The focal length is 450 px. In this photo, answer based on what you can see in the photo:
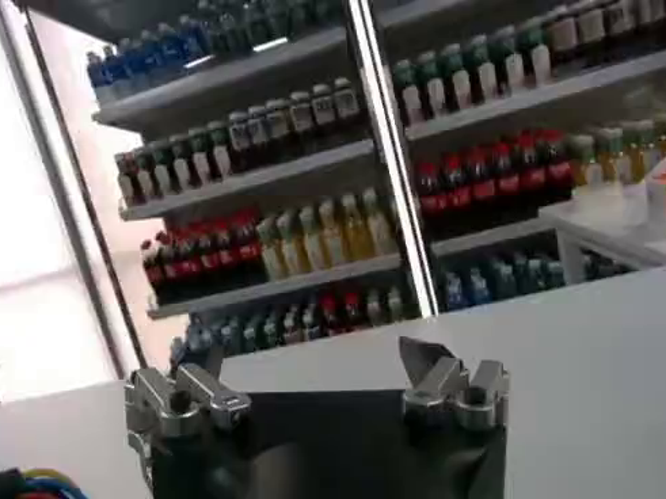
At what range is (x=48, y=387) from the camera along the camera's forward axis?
237.2cm

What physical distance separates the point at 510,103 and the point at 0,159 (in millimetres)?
2350

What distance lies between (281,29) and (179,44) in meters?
0.341

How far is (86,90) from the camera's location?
2000mm

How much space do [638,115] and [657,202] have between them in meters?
0.979

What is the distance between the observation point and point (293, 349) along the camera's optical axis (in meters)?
0.674

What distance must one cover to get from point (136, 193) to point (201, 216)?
307mm

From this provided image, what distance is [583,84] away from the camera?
4.185ft

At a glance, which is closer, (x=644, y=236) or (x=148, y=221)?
(x=644, y=236)

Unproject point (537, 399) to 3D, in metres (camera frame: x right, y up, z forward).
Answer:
(0.185, -0.136, 0.416)

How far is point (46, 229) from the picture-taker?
7.234 ft

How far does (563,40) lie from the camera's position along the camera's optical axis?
50.66 inches

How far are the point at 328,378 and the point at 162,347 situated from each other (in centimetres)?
190.6

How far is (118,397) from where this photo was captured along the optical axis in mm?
662

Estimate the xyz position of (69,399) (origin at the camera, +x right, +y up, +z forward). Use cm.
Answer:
(-43.7, -24.9, 70.8)

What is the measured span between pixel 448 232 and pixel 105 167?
1636 mm

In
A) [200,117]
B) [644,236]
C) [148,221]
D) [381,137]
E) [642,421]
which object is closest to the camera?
[642,421]

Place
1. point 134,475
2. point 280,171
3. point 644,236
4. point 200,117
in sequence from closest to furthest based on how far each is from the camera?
1. point 134,475
2. point 644,236
3. point 280,171
4. point 200,117

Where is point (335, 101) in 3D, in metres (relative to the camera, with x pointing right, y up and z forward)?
(0.006, 0.455, 1.393)

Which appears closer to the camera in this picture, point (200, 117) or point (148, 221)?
point (200, 117)

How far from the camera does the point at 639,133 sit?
1.280m

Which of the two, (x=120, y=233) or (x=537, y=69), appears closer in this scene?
(x=537, y=69)

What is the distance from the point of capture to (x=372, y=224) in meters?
1.399
